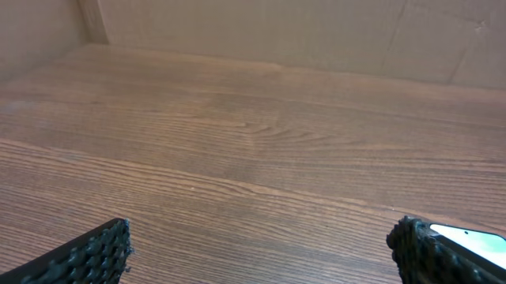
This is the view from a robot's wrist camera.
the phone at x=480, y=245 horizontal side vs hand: right
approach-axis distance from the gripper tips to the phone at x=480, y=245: 109 mm
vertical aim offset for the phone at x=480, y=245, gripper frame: down by 129 mm
